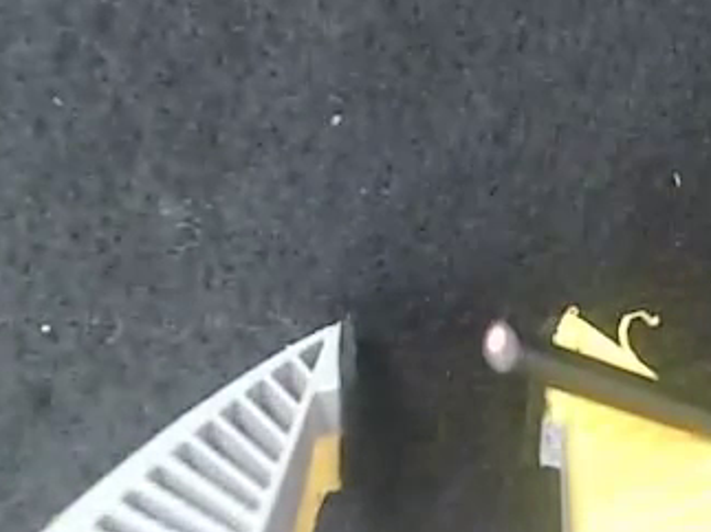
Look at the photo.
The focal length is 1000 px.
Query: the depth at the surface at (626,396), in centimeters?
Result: 10.8 centimeters from the camera.
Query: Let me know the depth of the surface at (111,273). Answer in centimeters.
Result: That's 12.3 centimeters.
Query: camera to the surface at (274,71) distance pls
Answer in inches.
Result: About 4.6 inches.
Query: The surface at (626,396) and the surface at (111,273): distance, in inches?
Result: Best guess: 2.4 inches.
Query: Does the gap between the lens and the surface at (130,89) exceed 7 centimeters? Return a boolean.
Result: True
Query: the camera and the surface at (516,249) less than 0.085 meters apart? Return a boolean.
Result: False
